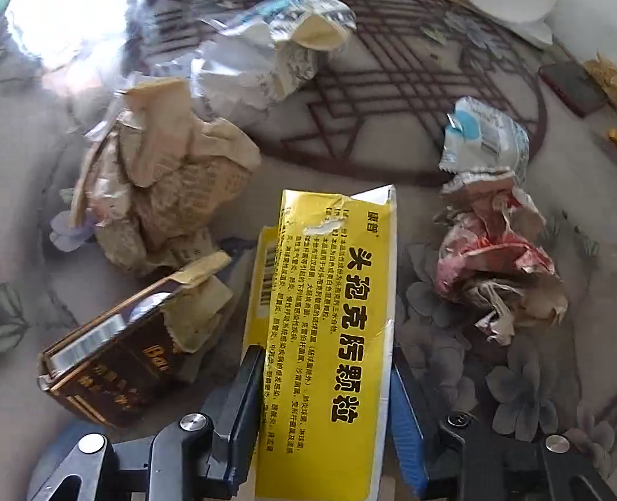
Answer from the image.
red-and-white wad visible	Yes.
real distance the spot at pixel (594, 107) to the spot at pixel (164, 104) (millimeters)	487
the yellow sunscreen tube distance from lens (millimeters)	Yellow sunscreen tube not found.
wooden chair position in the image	Not visible.
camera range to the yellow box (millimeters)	105
